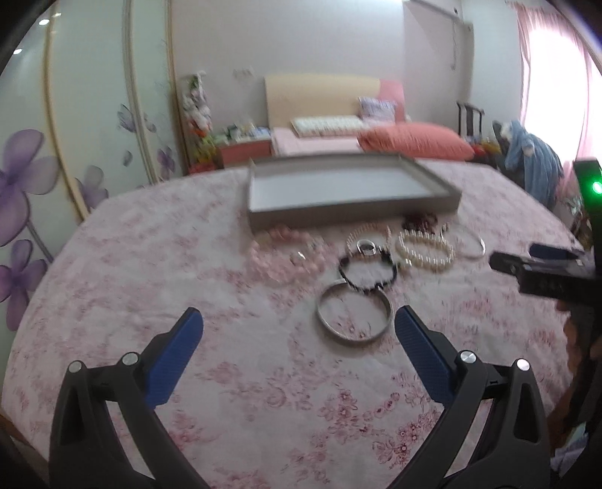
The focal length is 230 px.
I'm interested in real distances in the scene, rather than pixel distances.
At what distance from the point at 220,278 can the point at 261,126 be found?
89.80 inches

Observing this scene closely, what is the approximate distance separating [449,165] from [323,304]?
1.837ft

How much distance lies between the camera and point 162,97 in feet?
4.622

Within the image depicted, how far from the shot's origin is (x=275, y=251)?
0.260 m

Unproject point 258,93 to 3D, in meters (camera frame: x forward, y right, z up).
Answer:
(1.897, -0.413, 1.492)

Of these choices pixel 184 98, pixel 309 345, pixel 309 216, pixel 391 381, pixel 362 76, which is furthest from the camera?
pixel 362 76

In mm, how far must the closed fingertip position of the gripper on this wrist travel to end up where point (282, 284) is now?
91

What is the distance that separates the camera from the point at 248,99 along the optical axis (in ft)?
6.270

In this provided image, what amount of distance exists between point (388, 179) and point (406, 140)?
40.03 inches

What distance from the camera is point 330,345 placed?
0.168 meters

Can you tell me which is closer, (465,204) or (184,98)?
(465,204)

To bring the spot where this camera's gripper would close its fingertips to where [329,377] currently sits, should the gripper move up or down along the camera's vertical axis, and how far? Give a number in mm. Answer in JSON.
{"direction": "down", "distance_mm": 61}

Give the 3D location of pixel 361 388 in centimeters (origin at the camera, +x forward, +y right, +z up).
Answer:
(13.8, 4.4, -10.2)

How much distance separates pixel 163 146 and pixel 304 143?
3.817ft

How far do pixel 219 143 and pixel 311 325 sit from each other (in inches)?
82.16

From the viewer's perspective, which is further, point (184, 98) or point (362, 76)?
point (362, 76)

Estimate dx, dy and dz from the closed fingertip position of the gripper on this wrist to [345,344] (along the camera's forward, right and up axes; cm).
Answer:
(3.7, 3.6, -4.3)

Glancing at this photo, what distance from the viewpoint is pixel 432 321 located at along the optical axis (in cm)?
17.5

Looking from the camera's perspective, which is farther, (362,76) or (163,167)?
(362,76)

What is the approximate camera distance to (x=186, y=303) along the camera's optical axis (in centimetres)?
20.1

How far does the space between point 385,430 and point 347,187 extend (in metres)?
0.350

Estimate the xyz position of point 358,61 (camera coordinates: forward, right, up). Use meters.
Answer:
(1.794, 0.610, 1.931)

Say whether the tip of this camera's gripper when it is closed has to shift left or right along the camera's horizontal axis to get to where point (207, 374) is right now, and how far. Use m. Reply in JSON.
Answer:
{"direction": "left", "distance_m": 0.071}

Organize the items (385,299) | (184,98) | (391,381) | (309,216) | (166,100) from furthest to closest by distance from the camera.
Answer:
(184,98)
(166,100)
(309,216)
(385,299)
(391,381)

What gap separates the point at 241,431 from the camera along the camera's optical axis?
0.114m

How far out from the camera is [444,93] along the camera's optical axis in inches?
81.25

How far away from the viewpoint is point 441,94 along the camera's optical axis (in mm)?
2070
